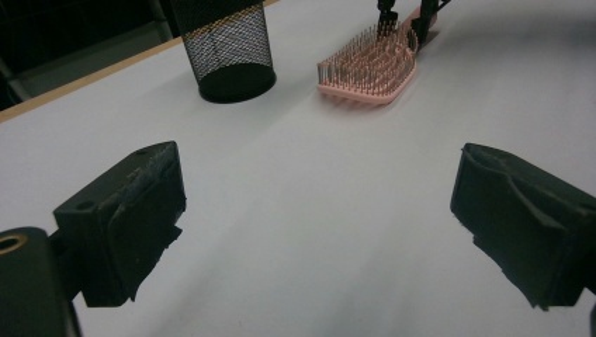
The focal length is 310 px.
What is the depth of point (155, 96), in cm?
33.6
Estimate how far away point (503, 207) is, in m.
0.073
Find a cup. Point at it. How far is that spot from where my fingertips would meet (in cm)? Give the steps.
Where the fingertips would meet: pixel (325, 174), depth ≈ 11.2 cm
Cup: pixel (229, 48), depth ≈ 27.0 cm
Forward = object depth - fingertip depth = 27.0 - 11.2 = 15.8 cm
Right of the fingertips ≈ -7.0 cm
Down from the fingertips ≈ -10.9 cm
Straight-line distance = sqrt(forward^2 + right^2 + down^2) = sqrt(15.8^2 + (-7.0)^2 + (-10.9)^2) = 20.4 cm
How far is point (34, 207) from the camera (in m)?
0.216
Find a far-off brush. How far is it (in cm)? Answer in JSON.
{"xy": [368, 69], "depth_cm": 28.1}
